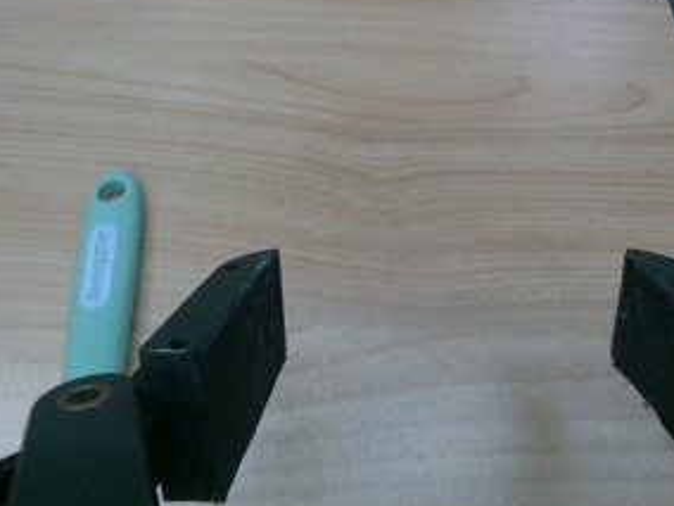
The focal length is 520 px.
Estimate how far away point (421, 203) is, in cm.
15.3
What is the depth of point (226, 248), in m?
0.143
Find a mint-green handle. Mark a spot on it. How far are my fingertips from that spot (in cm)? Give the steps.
Where the fingertips would meet: pixel (447, 288), depth ≈ 11.2 cm
Mint-green handle: pixel (103, 298), depth ≈ 12.6 cm
Forward = object depth - fingertip depth = 12.6 - 11.2 = 1.4 cm
Right of the fingertips ≈ -8.3 cm
Down from the fingertips ≈ 0.3 cm
Distance = √(forward² + right² + down²) = √(1.4² + (-8.3)² + 0.3²) = 8.4 cm
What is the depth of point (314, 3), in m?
0.196
